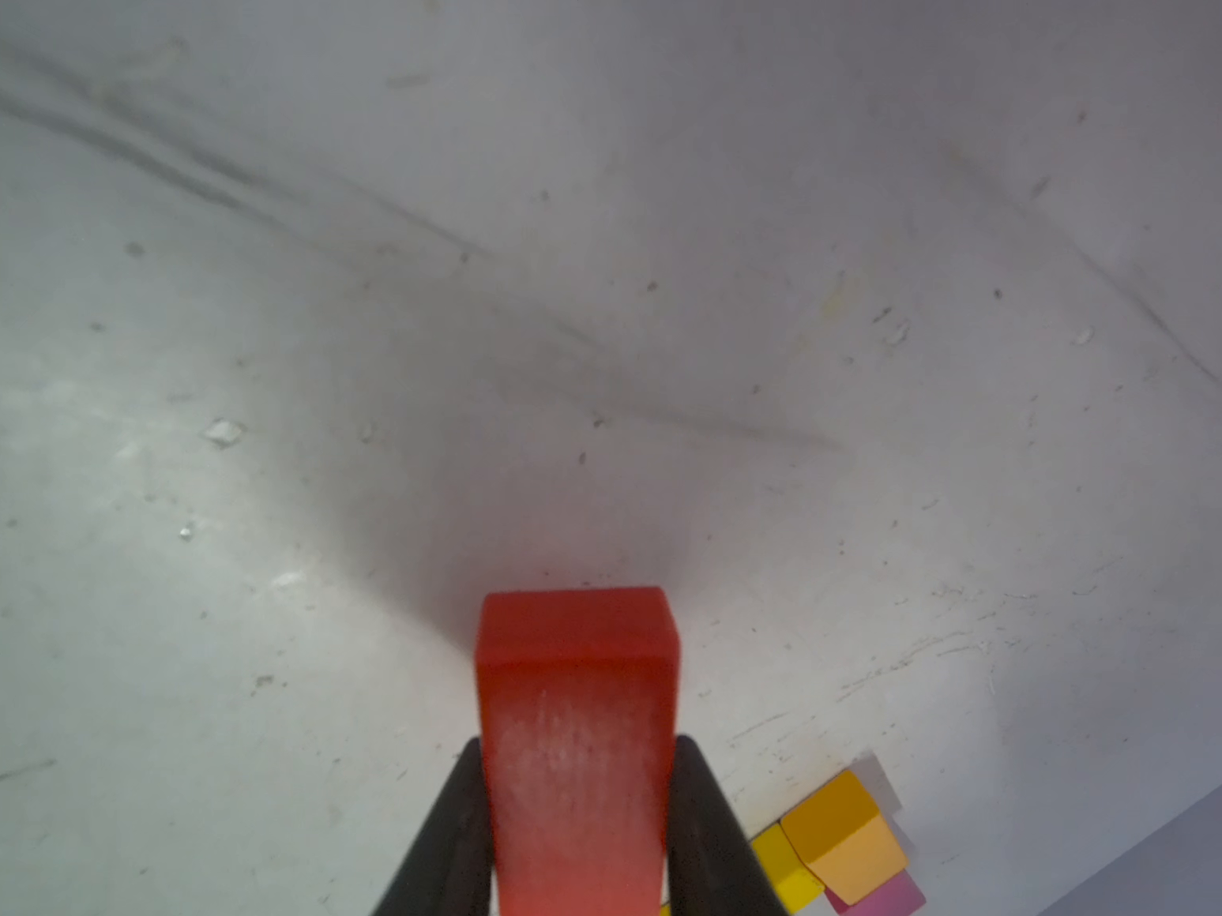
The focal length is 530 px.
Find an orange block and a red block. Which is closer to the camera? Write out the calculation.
Orange block: at (836, 827), depth ≈ 17.2 cm
Red block: at (577, 656), depth ≈ 7.4 cm
Compare the depths: 7.4 < 17.2
Closer to the camera: red block
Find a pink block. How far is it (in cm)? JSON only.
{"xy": [877, 913], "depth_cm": 22.1}
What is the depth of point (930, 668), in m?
0.167
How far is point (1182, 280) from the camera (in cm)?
11.9
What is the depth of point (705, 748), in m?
0.146
